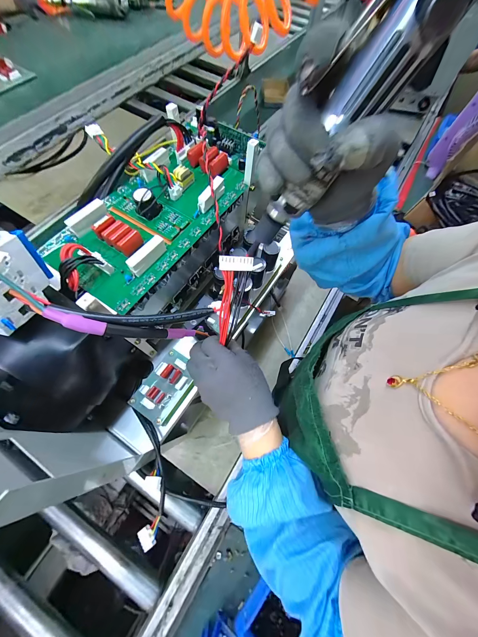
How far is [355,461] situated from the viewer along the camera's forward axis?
0.191 meters

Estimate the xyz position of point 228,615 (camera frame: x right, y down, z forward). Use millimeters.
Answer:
(-20, 567, 443)

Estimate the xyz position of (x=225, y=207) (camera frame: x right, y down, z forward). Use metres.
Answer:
(-0.018, -0.150, 0.314)

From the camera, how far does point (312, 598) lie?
0.204m

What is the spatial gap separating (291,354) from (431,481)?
52.0 centimetres

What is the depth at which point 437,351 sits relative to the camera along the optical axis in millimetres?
180

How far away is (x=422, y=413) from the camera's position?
0.558 feet

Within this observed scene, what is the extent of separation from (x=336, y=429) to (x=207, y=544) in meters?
0.513

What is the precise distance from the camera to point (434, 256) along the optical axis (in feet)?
0.805

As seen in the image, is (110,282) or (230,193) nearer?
(110,282)

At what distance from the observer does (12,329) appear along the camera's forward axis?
0.193 metres

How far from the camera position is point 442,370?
0.173m

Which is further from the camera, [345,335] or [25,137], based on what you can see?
[25,137]

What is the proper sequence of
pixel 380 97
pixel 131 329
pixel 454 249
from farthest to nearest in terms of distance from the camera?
pixel 454 249
pixel 131 329
pixel 380 97

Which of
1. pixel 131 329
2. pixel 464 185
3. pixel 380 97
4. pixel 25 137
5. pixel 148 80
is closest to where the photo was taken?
pixel 380 97

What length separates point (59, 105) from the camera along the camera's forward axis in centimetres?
43.7

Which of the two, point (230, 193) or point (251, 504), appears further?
point (230, 193)

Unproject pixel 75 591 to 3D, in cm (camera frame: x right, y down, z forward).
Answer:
(-48.2, 80.3, 68.3)

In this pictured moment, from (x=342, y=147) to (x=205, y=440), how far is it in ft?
2.032

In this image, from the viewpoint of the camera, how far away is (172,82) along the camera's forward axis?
1.146 m

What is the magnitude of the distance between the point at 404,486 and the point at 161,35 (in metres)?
0.867

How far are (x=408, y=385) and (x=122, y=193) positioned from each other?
15.35 inches

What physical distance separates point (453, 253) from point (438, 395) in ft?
0.502
